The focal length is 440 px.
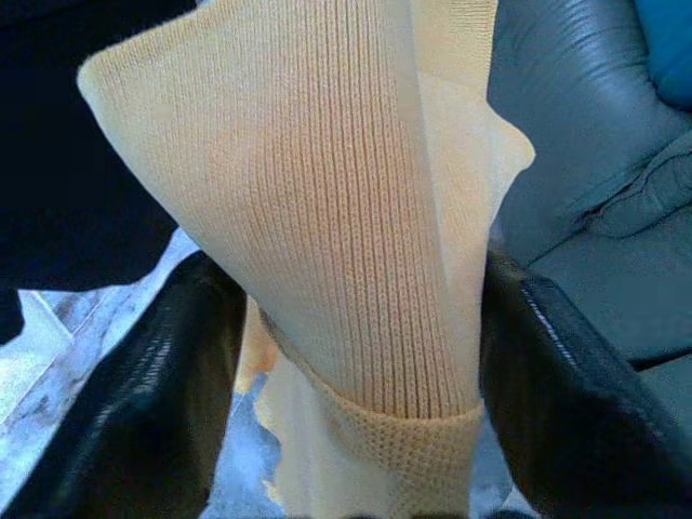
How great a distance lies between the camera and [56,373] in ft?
2.52

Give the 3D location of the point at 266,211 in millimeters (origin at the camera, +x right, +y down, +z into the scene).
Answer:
(-12, -6, 64)

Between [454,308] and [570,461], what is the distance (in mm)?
27

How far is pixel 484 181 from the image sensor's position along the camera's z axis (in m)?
0.09

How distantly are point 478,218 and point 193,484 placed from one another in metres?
0.06

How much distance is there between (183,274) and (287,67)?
0.126 ft

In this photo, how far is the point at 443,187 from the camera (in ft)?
0.24

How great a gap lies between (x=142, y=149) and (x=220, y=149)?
1.4 centimetres

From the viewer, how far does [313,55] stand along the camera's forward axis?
0.209 ft

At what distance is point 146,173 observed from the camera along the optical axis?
2.80 inches

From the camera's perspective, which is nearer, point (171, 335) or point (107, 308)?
point (171, 335)

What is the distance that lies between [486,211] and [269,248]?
0.140 ft

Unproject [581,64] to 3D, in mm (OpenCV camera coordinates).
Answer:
(346, -280, 641)

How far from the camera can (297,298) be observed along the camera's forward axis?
6.5 cm

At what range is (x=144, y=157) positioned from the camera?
7.1 cm

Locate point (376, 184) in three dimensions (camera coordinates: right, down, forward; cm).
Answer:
(0.4, -1.0, 6.2)

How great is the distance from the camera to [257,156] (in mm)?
65

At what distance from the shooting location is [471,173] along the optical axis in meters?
0.08

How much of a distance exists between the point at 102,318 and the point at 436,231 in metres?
0.89

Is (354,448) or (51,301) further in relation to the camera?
(51,301)
